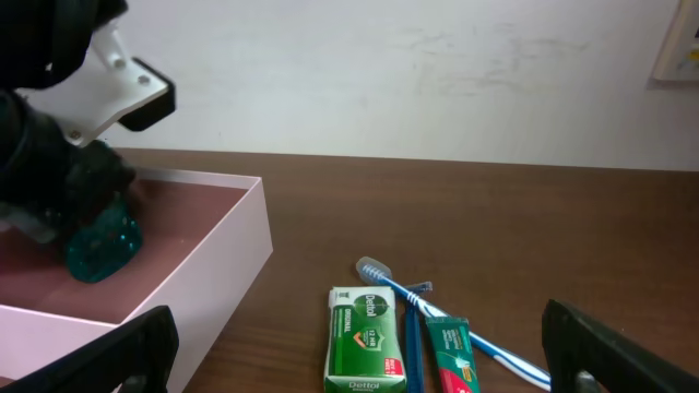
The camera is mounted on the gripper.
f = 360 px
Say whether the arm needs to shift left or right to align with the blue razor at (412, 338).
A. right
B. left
A.
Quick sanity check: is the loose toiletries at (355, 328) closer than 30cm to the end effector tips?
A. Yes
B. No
A.
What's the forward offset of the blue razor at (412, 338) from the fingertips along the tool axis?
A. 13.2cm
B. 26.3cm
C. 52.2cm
A.
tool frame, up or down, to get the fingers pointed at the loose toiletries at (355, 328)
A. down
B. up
A.
